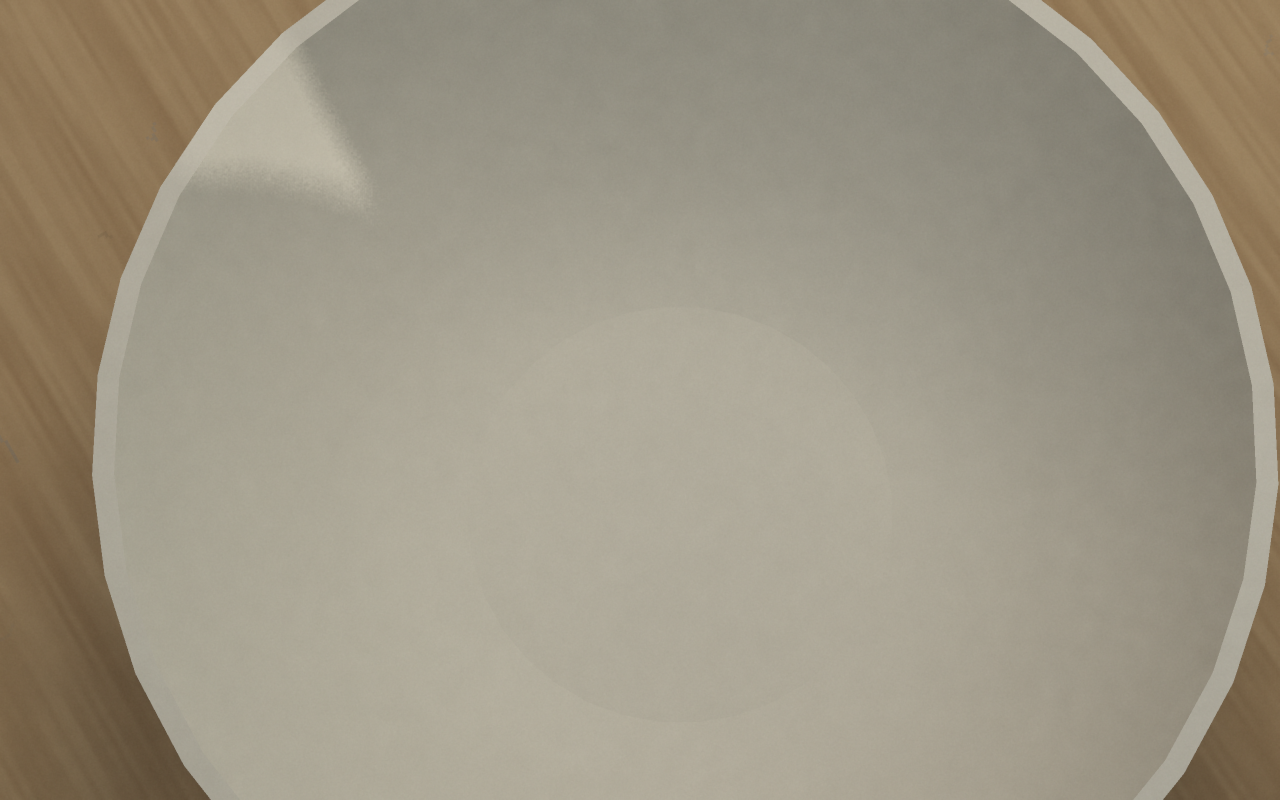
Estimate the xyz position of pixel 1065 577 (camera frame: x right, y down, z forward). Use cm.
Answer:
(6.3, 2.6, 43.5)

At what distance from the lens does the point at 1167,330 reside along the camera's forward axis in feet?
1.388

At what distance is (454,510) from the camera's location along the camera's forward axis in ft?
1.485

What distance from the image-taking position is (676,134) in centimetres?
45.4

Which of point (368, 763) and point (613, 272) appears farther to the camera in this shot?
point (613, 272)

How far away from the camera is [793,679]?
0.446 m

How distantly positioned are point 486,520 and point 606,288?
41mm

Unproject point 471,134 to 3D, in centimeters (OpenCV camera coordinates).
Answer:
(-2.6, -4.1, 44.7)

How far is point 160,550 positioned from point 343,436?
0.046 m

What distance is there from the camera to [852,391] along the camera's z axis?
458 mm

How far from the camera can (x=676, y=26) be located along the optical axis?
1.452 ft

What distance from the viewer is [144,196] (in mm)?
470

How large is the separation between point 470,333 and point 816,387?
0.180ft

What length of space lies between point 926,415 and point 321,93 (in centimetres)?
10.6

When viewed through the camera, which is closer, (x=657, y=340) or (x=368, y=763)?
(x=368, y=763)

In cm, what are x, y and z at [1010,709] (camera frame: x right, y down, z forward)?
(5.4, 4.6, 43.1)

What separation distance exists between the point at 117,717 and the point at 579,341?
0.092 metres

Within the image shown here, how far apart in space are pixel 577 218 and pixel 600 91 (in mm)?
21

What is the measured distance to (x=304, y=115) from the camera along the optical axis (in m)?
0.426

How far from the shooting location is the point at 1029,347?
0.445m
